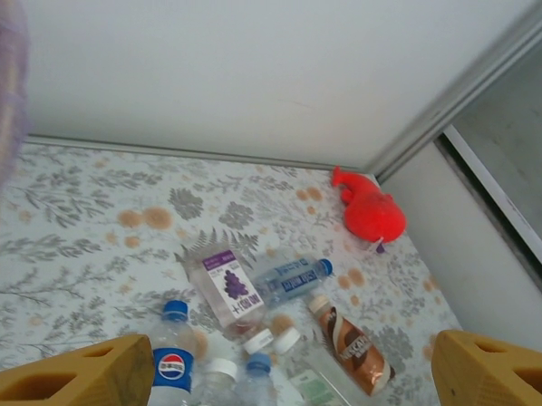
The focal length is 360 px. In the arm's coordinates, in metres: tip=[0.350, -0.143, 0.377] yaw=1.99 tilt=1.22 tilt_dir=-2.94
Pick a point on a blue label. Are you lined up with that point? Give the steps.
Blue label: pixel (173, 362)
Going straight down, the gripper lands: below the image
Error right in the image ~ 0.042 m
Error up in the image ~ 0.096 m
Image right, in the arm's axes = (cos(yaw), sin(yaw)) = (cos(1.99), sin(1.99)) = (-0.407, 0.913)
Image up, in the arm's axes = (-sin(yaw), cos(yaw)) = (-0.913, -0.407)
Move = error right * image right + error up * image up = 0.042 * (-0.407, 0.913) + 0.096 * (-0.913, -0.407) = (-0.105, -0.001) m
Target = tip + move = (0.350, -0.143) + (-0.105, -0.001) = (0.245, -0.144) m
Distance to move = sqrt((-0.105)**2 + (-0.001)**2) = 0.105 m
Lined up (within 0.02 m)? 0.105 >= 0.02, so no
